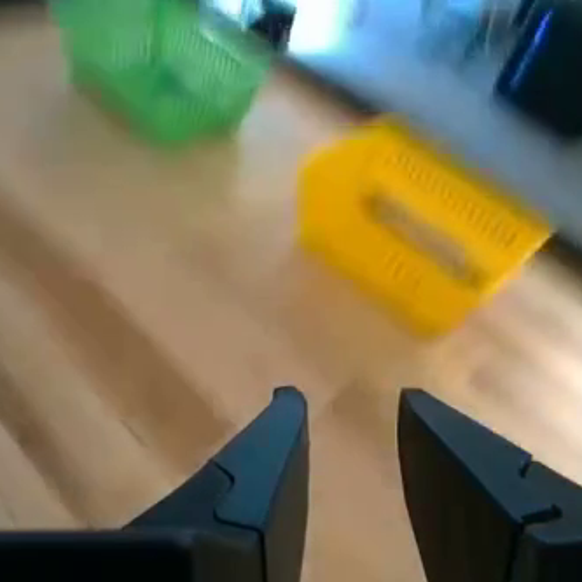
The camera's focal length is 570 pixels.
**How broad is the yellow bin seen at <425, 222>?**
15.2cm.

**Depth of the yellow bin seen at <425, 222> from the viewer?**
44.5cm.

